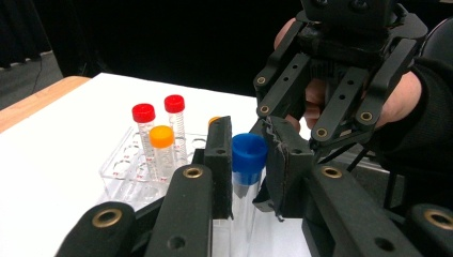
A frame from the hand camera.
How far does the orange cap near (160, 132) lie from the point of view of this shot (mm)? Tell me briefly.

Somewhere near 206 mm.

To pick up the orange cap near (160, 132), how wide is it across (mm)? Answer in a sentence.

I'd put it at 20 mm.

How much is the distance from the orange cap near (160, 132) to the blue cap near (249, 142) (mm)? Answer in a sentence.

My estimate is 130 mm.

